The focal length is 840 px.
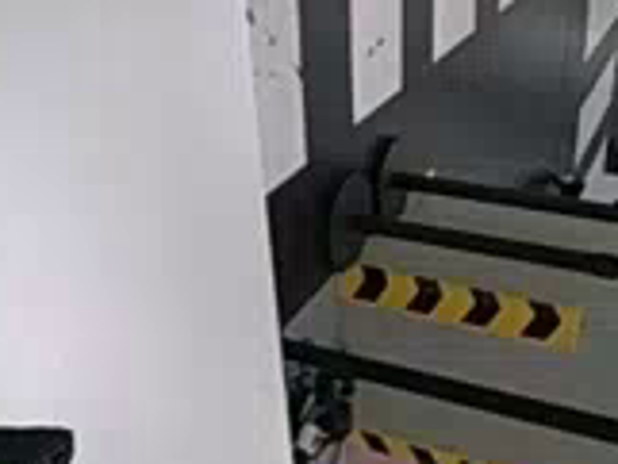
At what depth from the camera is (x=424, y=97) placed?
3227 millimetres

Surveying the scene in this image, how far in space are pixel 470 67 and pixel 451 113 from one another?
0.908ft

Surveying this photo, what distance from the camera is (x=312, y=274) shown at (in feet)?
8.572

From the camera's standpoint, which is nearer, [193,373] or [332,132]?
[193,373]

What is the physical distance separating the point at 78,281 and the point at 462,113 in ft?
11.202

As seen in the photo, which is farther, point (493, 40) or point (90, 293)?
point (493, 40)

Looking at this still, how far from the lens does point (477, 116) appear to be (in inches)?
157.36

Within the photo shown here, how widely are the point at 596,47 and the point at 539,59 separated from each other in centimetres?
240.0

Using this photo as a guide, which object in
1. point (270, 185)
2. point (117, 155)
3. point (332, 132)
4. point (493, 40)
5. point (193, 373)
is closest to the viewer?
point (117, 155)

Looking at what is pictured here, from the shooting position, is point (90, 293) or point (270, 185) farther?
point (270, 185)

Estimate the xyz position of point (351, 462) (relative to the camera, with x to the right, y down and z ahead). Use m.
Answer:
(0.171, 0.875, 3.235)

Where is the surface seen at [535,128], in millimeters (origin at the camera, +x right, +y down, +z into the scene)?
(1462, -669, 5215)

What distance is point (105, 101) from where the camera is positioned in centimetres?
49.9

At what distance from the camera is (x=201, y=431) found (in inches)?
26.42

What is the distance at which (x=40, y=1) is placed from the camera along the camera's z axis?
1.448ft

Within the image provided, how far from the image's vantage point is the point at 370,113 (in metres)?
2.790

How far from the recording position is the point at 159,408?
2.016ft

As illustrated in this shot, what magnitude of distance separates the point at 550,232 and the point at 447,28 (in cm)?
93.6

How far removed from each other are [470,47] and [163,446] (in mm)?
3297

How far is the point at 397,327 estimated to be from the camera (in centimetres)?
279.3

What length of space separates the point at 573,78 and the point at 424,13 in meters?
3.622

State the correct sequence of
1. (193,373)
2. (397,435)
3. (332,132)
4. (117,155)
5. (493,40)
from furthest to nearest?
(493,40), (397,435), (332,132), (193,373), (117,155)

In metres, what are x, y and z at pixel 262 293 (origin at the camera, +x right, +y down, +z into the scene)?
(-0.036, 0.051, 0.713)
